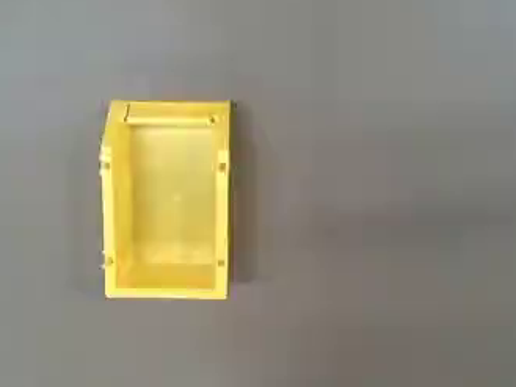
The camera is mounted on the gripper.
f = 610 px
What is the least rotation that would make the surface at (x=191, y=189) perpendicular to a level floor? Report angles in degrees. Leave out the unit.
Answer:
87
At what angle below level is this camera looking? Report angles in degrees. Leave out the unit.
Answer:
80
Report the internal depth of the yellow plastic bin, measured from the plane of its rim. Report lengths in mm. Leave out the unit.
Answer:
70
